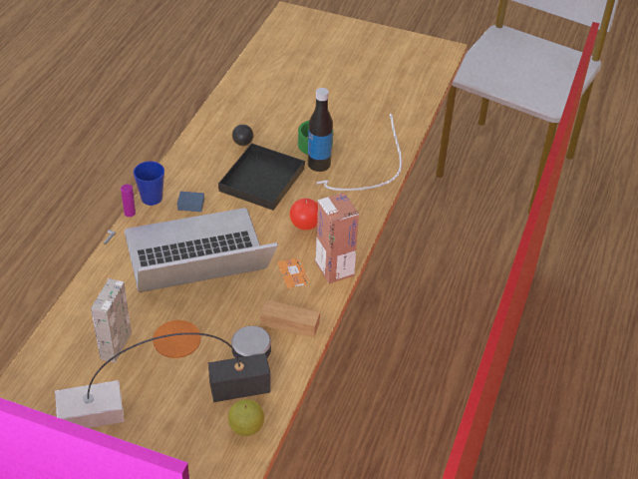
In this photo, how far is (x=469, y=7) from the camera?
4801 mm

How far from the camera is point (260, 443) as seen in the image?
206.3 cm

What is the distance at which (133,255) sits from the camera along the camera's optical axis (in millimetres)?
2401

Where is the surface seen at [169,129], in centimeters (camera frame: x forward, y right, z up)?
(410.2, -59.0, 43.6)

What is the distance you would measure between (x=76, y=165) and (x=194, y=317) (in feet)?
5.98

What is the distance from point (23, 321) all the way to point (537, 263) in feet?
5.78

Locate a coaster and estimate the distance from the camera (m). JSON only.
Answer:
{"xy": [176, 342], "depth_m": 2.233}

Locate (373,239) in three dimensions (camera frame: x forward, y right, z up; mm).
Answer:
(2483, 130, 1)

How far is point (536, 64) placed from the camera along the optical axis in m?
3.70

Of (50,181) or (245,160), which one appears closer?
(245,160)

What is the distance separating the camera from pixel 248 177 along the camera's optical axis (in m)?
2.62

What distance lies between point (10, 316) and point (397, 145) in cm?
147.2

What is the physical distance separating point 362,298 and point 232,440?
58.24 inches

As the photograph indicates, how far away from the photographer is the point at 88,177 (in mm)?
3886

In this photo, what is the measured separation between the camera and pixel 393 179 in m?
2.63

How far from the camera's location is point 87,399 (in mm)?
2062

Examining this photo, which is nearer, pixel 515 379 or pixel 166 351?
pixel 166 351

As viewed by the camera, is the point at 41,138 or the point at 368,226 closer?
the point at 368,226
